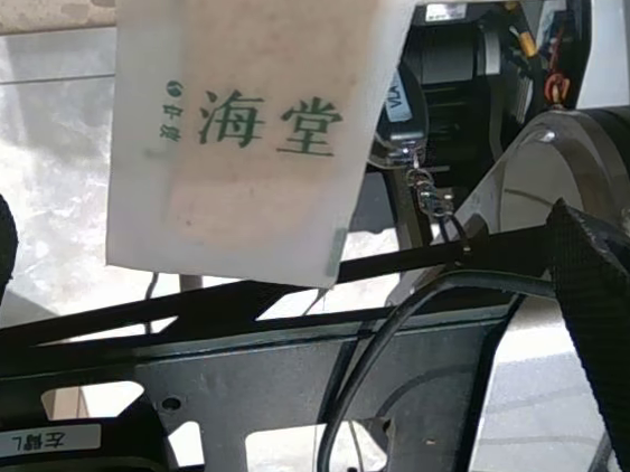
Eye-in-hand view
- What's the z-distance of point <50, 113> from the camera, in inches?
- 39.8 in
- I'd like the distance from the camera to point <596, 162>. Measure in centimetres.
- 35.6 cm
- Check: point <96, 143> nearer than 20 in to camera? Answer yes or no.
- no
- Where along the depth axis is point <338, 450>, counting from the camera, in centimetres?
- 29.9 cm
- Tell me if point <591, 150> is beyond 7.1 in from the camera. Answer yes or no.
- yes
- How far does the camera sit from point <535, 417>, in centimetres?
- 26.7 cm
